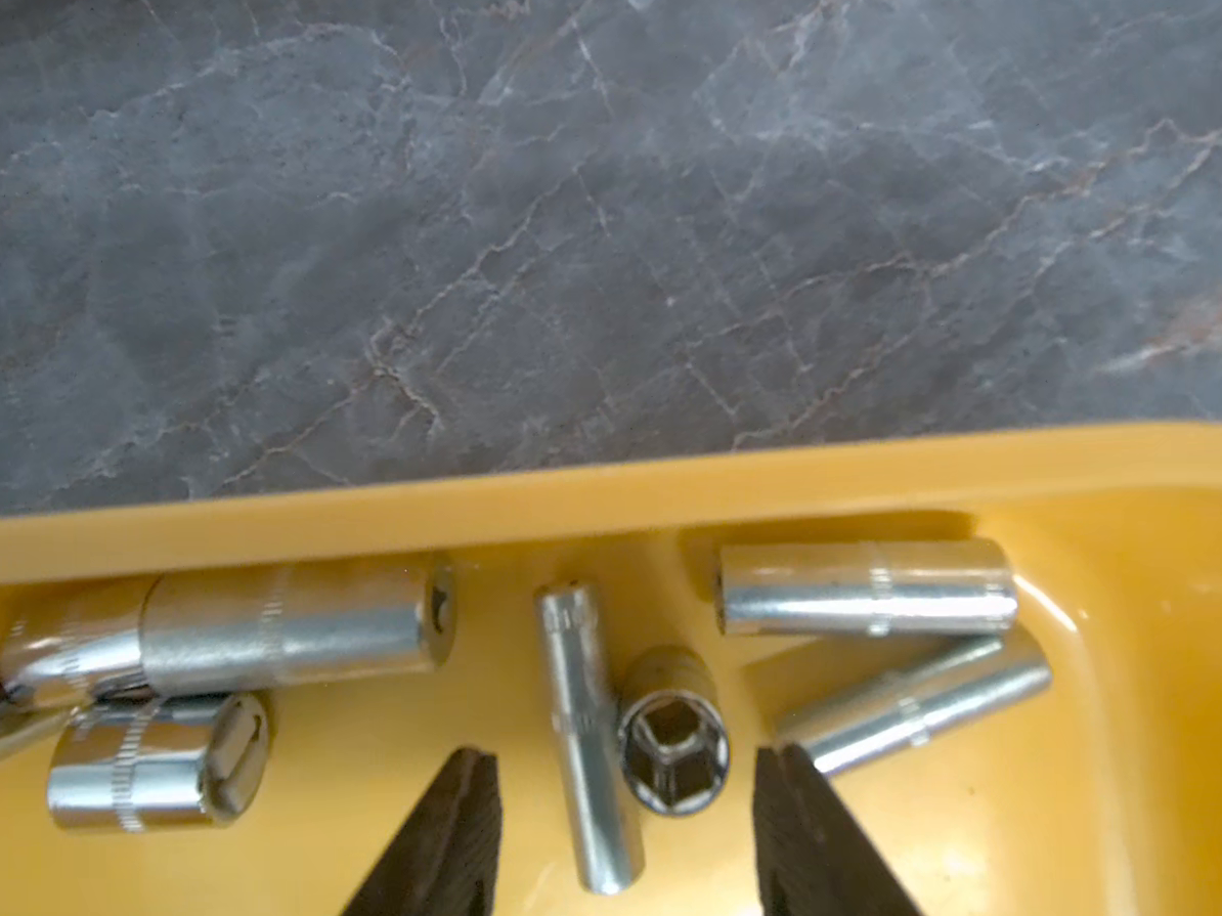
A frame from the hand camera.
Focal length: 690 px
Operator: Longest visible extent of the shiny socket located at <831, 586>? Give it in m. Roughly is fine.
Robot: Approximately 0.05 m
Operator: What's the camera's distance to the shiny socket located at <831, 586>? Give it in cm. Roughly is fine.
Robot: Approximately 11 cm
